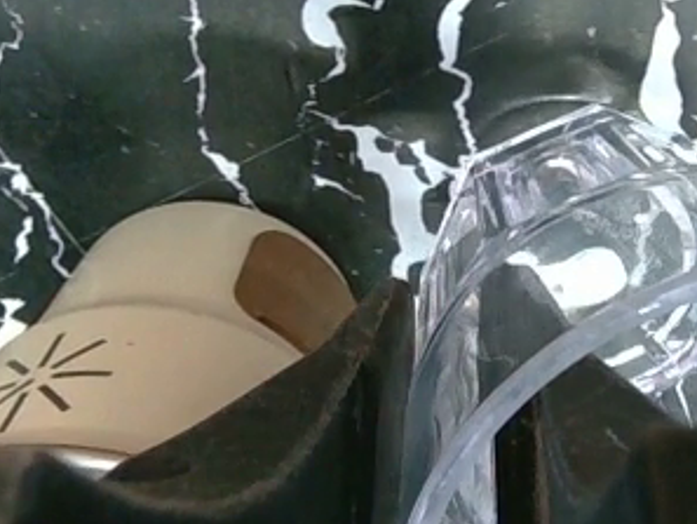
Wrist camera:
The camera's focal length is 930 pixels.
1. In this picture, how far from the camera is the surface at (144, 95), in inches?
7.6 inches
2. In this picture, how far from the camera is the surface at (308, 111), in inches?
7.5 inches
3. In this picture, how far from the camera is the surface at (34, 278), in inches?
8.7 inches
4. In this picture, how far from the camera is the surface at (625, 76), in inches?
7.0 inches
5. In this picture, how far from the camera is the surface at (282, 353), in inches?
6.7 inches
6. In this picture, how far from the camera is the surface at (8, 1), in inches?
7.3 inches
